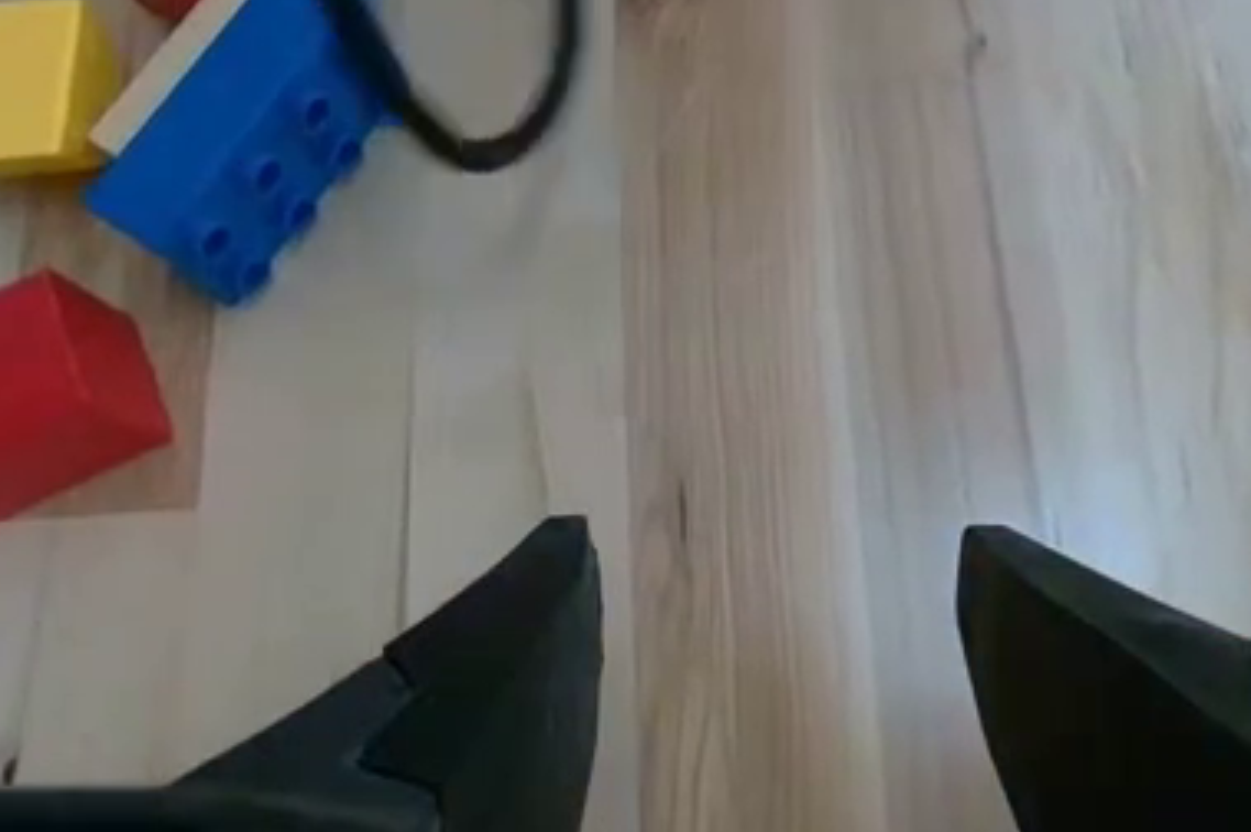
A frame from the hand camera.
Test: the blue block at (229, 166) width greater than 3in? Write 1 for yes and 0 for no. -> 0
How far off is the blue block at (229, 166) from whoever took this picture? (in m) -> It's about 0.205m away.
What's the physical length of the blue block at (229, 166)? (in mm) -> It's about 53mm long.
